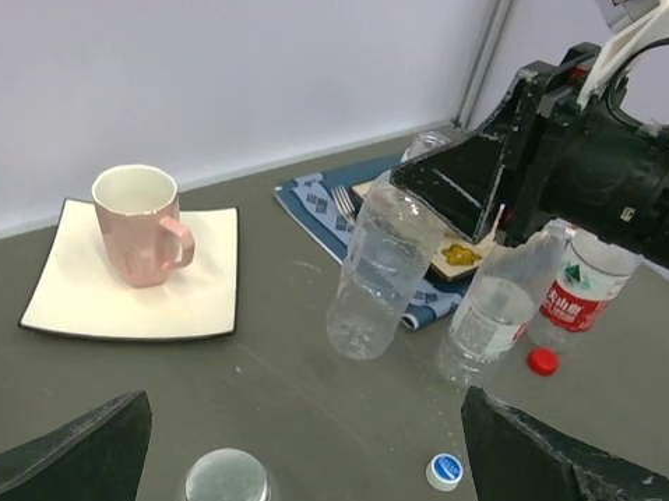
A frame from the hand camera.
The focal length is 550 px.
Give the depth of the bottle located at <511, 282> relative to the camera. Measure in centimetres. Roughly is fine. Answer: 47 centimetres
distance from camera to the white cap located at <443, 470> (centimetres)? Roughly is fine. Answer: 49 centimetres
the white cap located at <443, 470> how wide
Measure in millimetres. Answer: 33 millimetres
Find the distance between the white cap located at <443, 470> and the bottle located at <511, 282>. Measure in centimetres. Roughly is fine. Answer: 18 centimetres
